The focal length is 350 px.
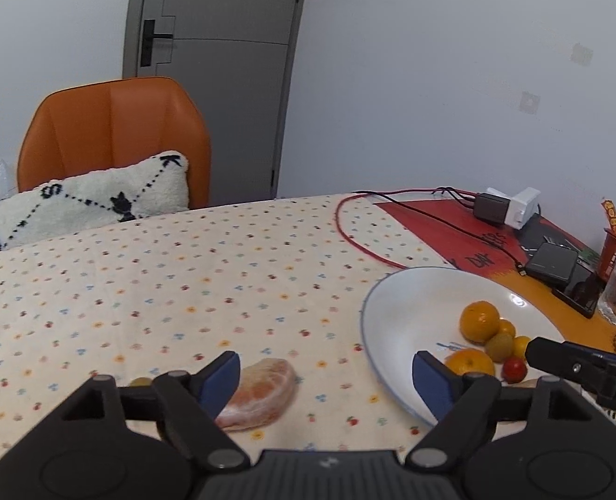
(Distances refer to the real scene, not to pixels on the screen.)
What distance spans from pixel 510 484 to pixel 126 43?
1795 mm

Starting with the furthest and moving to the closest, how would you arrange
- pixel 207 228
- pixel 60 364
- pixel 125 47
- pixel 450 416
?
pixel 125 47
pixel 207 228
pixel 60 364
pixel 450 416

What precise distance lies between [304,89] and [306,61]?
0.15 metres

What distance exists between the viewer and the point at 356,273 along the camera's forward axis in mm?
373

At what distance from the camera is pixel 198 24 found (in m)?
1.35

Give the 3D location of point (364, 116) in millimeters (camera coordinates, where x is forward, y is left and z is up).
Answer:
(1264, -211, 522)

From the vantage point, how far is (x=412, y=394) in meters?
0.23

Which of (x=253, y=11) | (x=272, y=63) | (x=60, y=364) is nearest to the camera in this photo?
(x=60, y=364)

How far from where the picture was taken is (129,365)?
229 millimetres

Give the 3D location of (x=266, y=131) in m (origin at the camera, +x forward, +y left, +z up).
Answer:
(1.851, 0.237, 0.662)

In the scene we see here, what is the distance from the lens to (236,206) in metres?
0.48

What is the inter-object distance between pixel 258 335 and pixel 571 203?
0.77m

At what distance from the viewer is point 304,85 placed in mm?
1610

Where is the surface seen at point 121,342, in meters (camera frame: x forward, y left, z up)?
(0.247, 0.154, -0.072)

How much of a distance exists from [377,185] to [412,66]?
18.53 inches

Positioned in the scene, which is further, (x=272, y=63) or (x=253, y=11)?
(x=272, y=63)

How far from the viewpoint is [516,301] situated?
11.95 inches

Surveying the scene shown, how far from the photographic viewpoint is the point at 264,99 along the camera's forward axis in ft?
5.74

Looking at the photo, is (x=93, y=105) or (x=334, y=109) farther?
(x=334, y=109)

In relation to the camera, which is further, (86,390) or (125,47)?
(125,47)

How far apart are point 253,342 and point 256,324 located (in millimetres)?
22

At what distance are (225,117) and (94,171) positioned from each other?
46.43 inches

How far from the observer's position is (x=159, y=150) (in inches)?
29.99
